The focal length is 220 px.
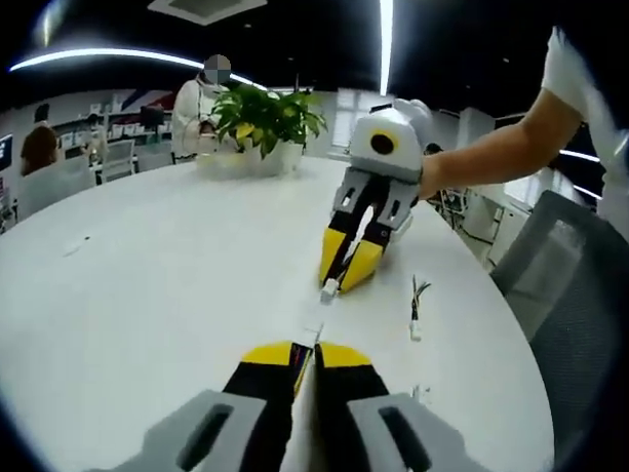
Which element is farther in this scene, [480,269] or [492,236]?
[492,236]

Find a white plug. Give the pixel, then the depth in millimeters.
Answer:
(329, 290), 177 millimeters

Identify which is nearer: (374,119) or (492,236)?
(374,119)

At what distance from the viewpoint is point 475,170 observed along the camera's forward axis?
23.7 centimetres

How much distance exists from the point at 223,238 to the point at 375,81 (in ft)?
17.069

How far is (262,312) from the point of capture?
162 mm

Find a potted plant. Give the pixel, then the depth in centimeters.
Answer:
(263, 125), 55.6 centimeters

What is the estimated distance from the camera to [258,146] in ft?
1.913

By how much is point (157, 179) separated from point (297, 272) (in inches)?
28.24

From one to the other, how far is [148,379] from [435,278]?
0.973 ft

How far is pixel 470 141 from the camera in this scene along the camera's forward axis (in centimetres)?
336.6

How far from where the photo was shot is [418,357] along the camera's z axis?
130 millimetres

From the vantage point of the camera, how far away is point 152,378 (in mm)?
85

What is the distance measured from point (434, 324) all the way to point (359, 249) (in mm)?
99

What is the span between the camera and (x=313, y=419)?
8.7cm

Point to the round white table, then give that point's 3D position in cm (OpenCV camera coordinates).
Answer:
(138, 284), at (-17.3, 4.7, 15.7)

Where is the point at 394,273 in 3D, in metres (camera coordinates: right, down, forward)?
(0.093, 0.043, 0.237)

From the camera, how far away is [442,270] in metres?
0.253

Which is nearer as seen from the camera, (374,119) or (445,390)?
(445,390)

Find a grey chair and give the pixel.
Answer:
[568, 279]

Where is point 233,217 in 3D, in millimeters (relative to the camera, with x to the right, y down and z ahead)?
(-133, -32, 338)
